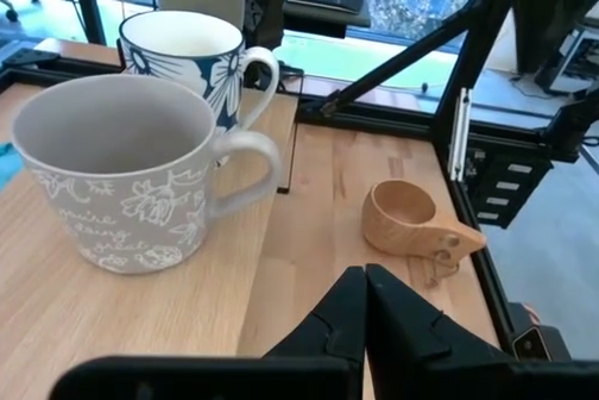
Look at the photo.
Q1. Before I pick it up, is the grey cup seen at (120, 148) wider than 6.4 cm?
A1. yep

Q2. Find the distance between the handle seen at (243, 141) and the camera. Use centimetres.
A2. From the viewpoint of this photo, the handle seen at (243, 141) is 22.6 cm away.

